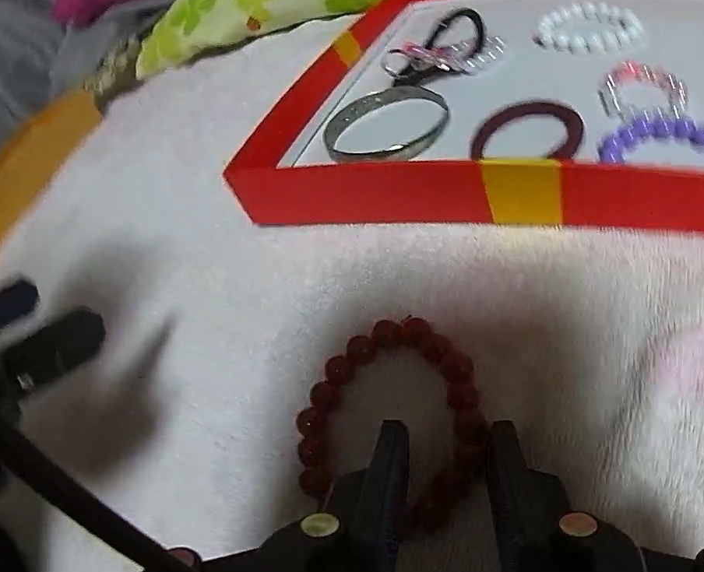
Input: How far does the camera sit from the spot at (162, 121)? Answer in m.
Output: 0.404 m
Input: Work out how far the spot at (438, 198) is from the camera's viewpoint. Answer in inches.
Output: 6.6 in
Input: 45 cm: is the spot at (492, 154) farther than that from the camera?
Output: no
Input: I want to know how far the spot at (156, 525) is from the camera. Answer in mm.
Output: 148 mm
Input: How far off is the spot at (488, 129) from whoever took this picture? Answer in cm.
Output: 19.6 cm
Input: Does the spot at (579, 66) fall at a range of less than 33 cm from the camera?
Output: yes
